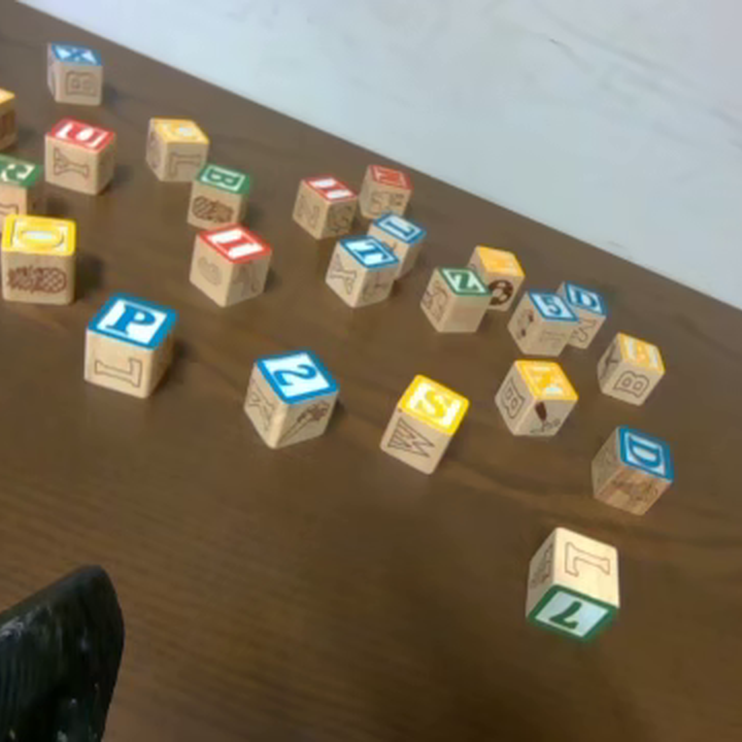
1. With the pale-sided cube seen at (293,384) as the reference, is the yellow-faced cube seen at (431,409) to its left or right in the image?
Right
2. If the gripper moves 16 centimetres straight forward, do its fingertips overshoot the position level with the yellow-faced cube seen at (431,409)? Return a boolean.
False
